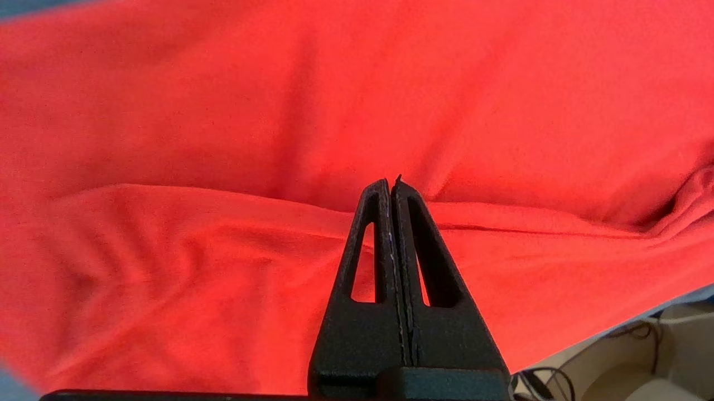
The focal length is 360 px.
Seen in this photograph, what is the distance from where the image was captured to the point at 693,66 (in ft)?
0.69

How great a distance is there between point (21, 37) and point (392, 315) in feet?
0.48

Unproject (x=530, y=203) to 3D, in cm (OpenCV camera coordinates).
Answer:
(9.2, -0.2, 19.3)

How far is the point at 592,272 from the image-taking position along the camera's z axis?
21.8 centimetres

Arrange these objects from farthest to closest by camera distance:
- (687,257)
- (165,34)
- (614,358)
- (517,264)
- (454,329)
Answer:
(614,358)
(687,257)
(517,264)
(165,34)
(454,329)

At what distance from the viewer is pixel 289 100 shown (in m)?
0.15

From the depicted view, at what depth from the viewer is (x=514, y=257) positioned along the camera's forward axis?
19.0cm

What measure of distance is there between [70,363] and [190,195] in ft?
0.26

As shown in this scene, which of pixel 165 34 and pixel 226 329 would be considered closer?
pixel 165 34

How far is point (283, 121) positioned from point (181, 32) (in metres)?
0.05

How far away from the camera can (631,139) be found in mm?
207

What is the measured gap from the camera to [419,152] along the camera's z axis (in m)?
0.17

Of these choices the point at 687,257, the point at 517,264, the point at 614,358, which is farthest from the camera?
the point at 614,358

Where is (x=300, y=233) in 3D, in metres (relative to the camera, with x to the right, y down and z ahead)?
(-0.024, 0.011, 0.152)

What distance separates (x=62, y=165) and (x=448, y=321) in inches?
5.51

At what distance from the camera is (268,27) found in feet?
0.46

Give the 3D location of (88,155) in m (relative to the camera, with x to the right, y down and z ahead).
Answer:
(-0.098, -0.018, 0.130)

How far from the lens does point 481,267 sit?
0.616 ft

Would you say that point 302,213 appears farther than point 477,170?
No

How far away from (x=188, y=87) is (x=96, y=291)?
86 mm

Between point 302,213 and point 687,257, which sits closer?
point 302,213

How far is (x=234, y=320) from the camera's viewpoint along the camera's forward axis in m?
0.16

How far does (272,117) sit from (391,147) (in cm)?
5.3
